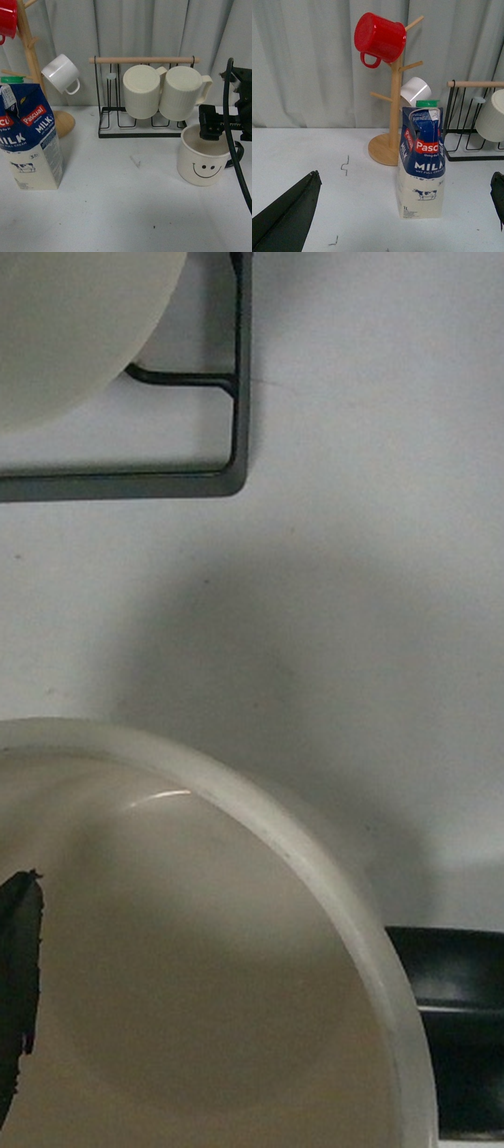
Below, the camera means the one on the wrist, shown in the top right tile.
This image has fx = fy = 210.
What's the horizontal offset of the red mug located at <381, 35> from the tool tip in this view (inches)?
Around 0.4 inches left.
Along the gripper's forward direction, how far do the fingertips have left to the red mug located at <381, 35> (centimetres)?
About 29.5 centimetres.
